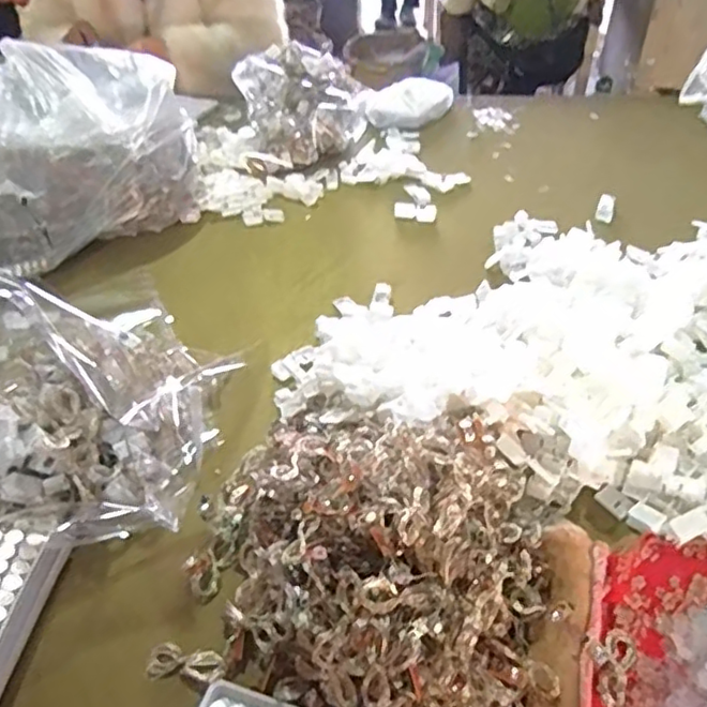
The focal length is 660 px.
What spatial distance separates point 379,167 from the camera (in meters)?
0.983

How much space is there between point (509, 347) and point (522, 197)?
0.395 metres

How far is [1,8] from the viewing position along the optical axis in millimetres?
2176

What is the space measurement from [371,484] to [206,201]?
22.86 inches

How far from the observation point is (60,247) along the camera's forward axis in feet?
2.577

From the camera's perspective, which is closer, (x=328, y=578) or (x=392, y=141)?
(x=328, y=578)

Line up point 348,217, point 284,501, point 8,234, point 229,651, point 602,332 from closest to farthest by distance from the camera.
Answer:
point 229,651
point 284,501
point 602,332
point 8,234
point 348,217

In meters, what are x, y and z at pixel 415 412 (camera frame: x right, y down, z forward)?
(0.050, 0.048, 0.538)

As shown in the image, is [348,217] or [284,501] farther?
[348,217]

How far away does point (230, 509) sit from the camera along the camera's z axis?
0.509 metres

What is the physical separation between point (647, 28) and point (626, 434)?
231.0 cm

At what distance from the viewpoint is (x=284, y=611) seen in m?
0.422

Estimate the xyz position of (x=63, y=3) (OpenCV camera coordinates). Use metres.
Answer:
(-0.588, -0.709, 1.329)

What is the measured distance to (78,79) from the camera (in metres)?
0.835

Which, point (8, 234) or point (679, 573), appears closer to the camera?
point (679, 573)

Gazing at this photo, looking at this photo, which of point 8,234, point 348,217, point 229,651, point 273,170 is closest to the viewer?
point 229,651

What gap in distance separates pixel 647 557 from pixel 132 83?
804 millimetres

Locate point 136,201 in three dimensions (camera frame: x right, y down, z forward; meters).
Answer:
(-0.270, -0.188, 0.815)

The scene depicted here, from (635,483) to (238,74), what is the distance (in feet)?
2.603

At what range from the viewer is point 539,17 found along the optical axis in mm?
2074

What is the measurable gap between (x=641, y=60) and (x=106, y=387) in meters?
2.475

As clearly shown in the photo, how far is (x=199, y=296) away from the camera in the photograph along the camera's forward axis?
0.780 m

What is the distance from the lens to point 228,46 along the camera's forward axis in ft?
4.209
